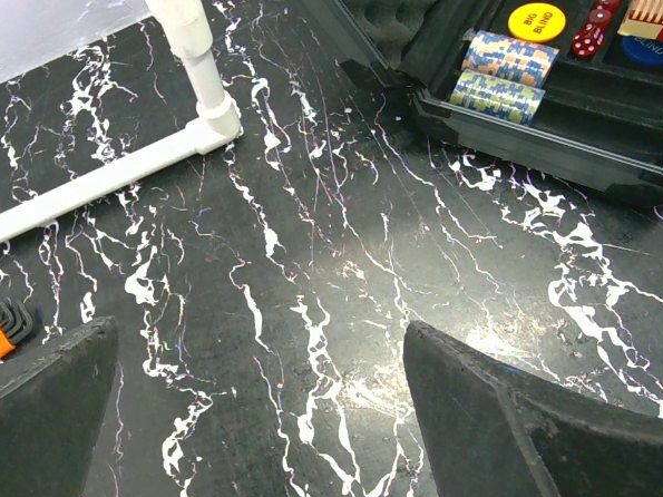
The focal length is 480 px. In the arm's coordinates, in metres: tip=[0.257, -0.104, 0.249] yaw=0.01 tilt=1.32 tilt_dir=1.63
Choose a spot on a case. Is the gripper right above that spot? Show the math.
Case: at (583, 156)
Spot straight below the gripper: (322, 426)
Offset right in the picture: about 0.207 m
Offset up in the picture: about 0.179 m
Picture right, in the arm's axes = (cos(yaw), sin(yaw)) = (cos(0.01), sin(0.01)) = (1.000, 0.010)
Picture up, in the arm's axes = (-sin(yaw), cos(yaw)) = (-0.010, 1.000)
Move = offset right * picture right + offset up * picture up = 0.207 * (1.000, 0.010) + 0.179 * (-0.010, 1.000) = (0.205, 0.181) m
Target = tip + move = (0.257, -0.104) + (0.205, 0.181) = (0.462, 0.077) m
Distance to move = sqrt(0.205^2 + 0.181^2) = 0.273 m
Lined up (within 0.02 m)? 0.273 >= 0.02, so no
